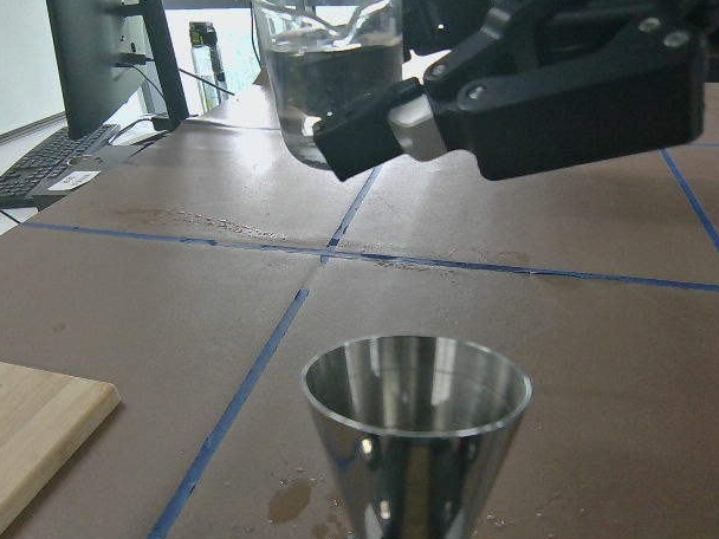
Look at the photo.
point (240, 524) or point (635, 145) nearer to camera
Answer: Point (635, 145).
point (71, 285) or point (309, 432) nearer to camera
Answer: Point (309, 432).
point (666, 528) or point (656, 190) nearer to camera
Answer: Point (666, 528).
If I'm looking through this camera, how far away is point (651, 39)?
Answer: 0.121m.
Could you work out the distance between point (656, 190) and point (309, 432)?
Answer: 0.546m.
